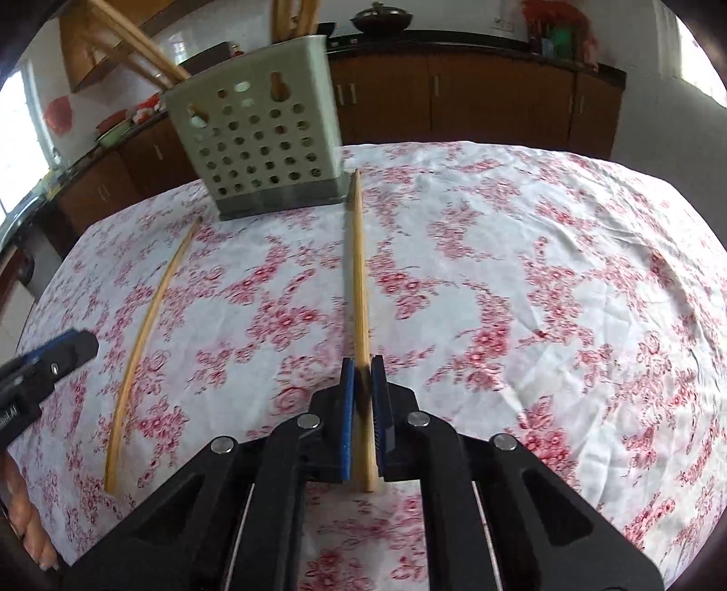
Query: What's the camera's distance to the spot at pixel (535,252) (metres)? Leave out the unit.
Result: 0.169
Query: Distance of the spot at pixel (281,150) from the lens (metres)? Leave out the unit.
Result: 0.194
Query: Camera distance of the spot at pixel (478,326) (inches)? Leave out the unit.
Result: 5.5
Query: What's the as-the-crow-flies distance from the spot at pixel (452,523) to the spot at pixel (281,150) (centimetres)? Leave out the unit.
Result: 23.6
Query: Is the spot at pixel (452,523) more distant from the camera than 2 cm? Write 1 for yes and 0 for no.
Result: 1
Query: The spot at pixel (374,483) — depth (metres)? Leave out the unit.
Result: 0.096
